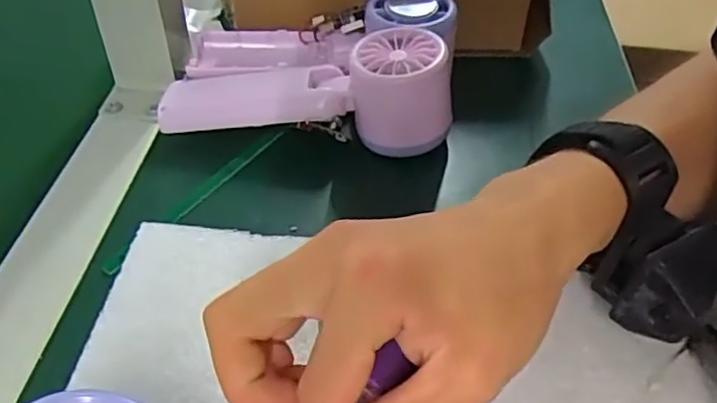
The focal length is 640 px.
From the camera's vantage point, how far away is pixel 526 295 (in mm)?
206

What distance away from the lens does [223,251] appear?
30.3 centimetres

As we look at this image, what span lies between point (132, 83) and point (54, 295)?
16.1 centimetres

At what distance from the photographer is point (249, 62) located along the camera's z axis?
391 mm

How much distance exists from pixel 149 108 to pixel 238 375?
0.247 metres

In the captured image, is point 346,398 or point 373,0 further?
point 373,0

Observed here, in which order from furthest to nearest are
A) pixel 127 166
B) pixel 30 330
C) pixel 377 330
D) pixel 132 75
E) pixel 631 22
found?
1. pixel 631 22
2. pixel 132 75
3. pixel 127 166
4. pixel 30 330
5. pixel 377 330

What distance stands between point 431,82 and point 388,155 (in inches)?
2.05

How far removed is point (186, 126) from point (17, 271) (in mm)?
116

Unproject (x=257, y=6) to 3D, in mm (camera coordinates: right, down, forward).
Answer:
(-65, -127, 415)

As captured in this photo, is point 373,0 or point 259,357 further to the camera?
point 373,0

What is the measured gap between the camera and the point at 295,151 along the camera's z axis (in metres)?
0.370

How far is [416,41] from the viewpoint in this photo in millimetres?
349

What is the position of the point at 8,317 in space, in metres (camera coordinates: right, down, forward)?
(-0.156, 0.051, 0.285)

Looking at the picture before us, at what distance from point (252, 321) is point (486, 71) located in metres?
0.307

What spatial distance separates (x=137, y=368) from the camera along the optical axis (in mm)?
260

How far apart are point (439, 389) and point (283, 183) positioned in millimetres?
185

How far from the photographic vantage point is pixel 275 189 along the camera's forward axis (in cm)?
34.8

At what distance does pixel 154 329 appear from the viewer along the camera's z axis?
0.275 metres

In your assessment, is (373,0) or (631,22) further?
(631,22)

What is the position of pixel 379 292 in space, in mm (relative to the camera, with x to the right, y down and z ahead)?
(6, 27, 186)

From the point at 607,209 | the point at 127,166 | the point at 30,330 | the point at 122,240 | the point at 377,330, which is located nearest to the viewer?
the point at 377,330

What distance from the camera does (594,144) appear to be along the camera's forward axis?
262 mm
